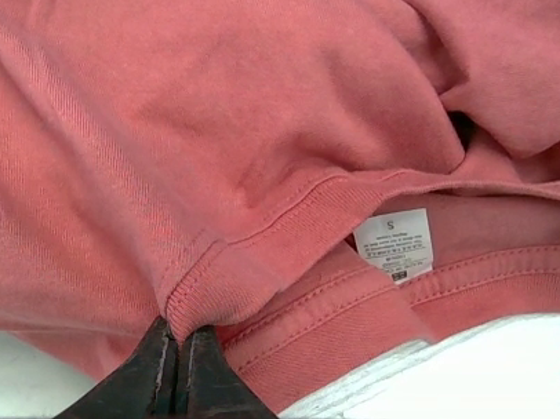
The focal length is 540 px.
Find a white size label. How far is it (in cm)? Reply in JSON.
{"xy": [392, 240], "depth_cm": 19.2}
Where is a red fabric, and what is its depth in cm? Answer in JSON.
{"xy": [58, 139], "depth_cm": 15.9}
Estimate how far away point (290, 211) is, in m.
0.174
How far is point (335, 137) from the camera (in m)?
0.180
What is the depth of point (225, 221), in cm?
17.3
